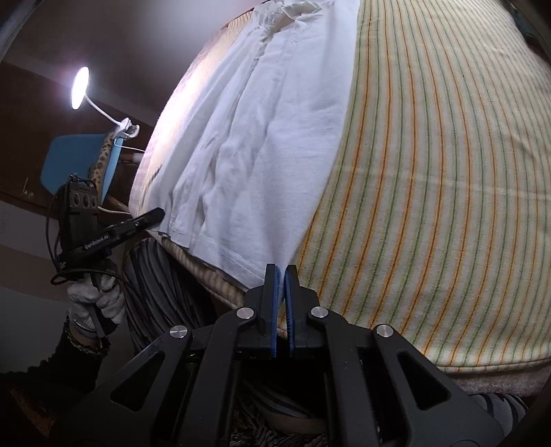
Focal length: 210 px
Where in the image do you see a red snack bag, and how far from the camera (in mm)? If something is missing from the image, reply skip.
skip
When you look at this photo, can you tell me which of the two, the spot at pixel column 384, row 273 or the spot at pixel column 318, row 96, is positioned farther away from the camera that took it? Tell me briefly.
Probably the spot at pixel column 318, row 96.
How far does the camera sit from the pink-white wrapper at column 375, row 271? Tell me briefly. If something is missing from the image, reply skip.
skip
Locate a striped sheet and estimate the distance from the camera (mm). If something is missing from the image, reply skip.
column 430, row 172, 98 mm
